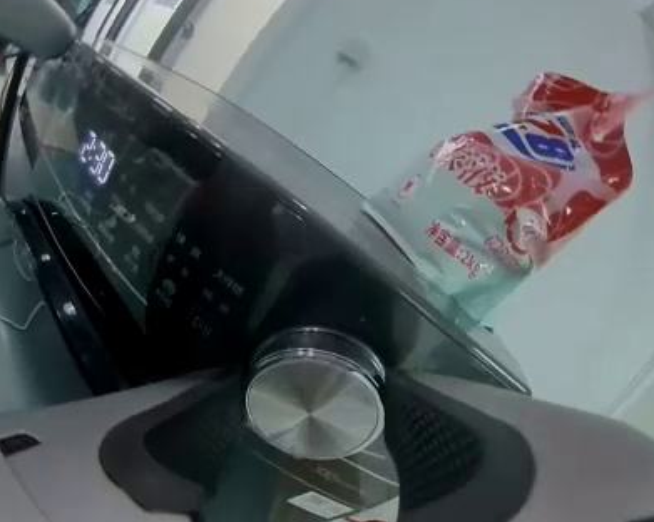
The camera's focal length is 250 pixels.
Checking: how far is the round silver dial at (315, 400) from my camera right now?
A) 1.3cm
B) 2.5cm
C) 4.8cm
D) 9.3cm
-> D
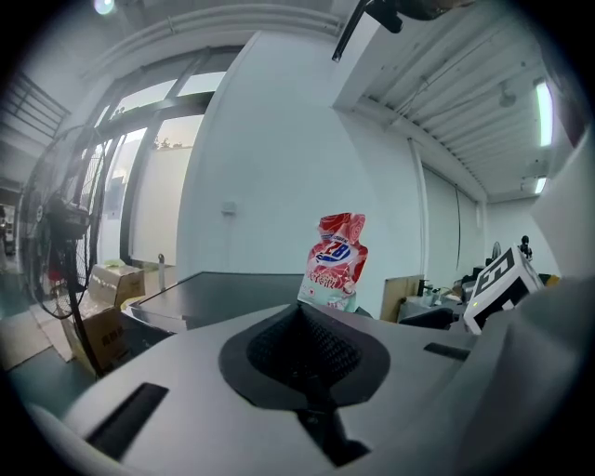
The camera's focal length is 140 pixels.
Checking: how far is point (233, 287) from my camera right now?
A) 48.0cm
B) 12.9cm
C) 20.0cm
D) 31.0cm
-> A
